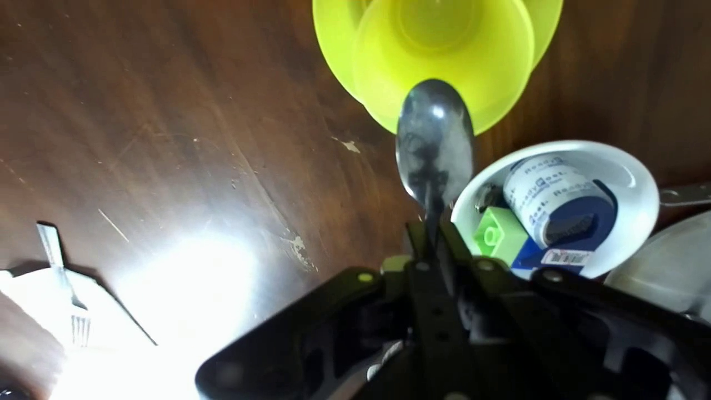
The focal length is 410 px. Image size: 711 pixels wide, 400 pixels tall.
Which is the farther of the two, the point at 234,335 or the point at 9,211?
the point at 234,335

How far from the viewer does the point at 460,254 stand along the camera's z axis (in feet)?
0.46

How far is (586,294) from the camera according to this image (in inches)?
4.36

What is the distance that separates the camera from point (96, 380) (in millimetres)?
644

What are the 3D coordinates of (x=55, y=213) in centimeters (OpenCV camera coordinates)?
(-30.3, 1.1, 40.6)

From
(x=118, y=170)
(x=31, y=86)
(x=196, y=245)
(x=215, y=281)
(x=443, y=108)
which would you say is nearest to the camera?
(x=443, y=108)

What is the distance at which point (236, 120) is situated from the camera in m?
0.31

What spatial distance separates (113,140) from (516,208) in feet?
1.06

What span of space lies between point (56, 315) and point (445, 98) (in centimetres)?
59.9

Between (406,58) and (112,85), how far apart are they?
0.22 m

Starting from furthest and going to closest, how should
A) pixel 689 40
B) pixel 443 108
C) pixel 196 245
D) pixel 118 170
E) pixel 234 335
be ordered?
pixel 234 335 → pixel 196 245 → pixel 118 170 → pixel 689 40 → pixel 443 108

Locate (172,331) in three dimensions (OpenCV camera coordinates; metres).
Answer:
(-0.240, 0.166, 0.524)

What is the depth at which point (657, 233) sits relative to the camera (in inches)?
12.93

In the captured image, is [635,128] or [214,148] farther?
[214,148]

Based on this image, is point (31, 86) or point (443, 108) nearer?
point (443, 108)

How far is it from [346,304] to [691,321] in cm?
8.5

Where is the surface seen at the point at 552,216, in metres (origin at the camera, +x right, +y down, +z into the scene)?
(0.117, 0.008, 0.247)

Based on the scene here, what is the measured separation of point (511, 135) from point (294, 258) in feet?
0.76

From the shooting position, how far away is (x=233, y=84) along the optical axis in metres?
0.29

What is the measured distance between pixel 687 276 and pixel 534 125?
0.21 m

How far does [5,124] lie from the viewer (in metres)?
0.34

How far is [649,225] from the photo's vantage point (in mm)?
286

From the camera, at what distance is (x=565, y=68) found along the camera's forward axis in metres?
0.26
